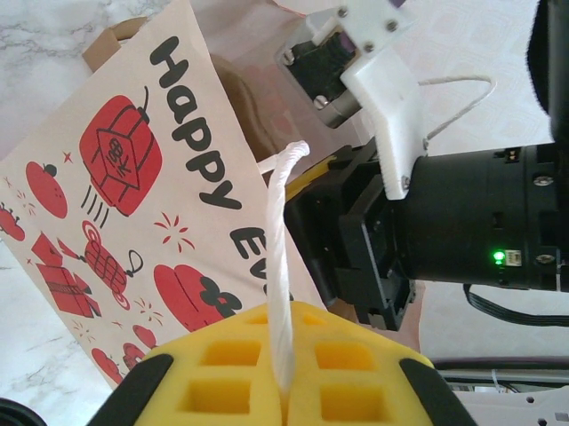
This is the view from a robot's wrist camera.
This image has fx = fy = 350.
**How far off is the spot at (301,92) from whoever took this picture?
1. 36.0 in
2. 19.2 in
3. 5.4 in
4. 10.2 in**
3. 5.4 in

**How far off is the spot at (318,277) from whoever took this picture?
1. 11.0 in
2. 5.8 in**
2. 5.8 in

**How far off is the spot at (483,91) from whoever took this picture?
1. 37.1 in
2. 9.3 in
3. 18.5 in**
3. 18.5 in

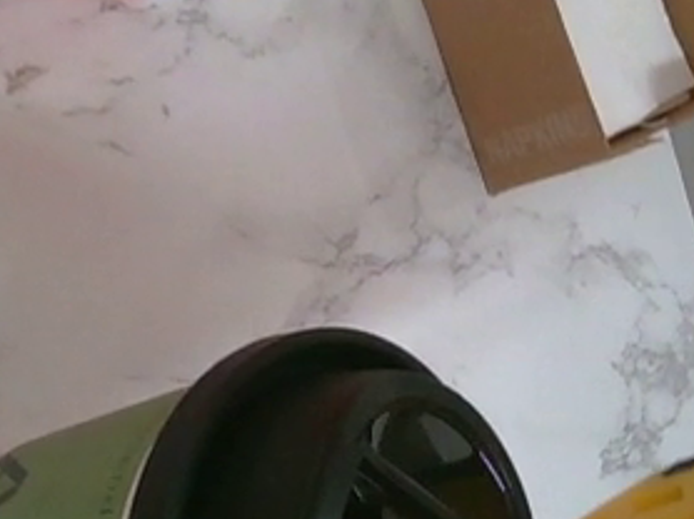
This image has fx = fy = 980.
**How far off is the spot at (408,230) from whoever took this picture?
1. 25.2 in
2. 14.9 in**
2. 14.9 in

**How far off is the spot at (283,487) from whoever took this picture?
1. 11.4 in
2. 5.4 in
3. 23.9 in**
2. 5.4 in

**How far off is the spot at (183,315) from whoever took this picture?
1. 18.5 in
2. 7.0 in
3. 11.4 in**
3. 11.4 in

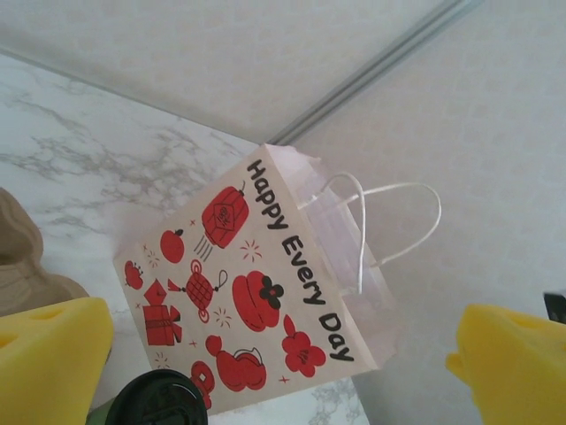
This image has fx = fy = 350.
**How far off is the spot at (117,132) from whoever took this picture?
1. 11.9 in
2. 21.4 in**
2. 21.4 in

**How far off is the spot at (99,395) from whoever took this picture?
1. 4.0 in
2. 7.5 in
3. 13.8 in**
3. 13.8 in

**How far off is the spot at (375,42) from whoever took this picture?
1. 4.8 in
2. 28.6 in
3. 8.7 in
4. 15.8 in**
2. 28.6 in

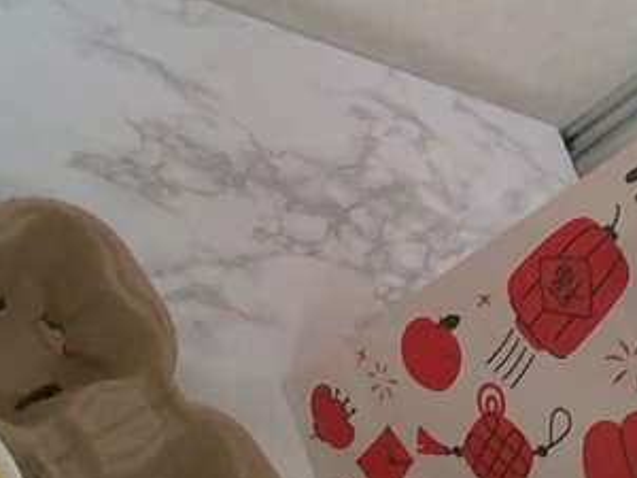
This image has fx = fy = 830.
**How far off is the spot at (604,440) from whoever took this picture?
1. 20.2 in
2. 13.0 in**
2. 13.0 in

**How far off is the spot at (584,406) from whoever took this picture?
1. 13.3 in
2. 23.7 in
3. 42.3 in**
1. 13.3 in

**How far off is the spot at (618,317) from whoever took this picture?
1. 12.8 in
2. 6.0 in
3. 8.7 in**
1. 12.8 in

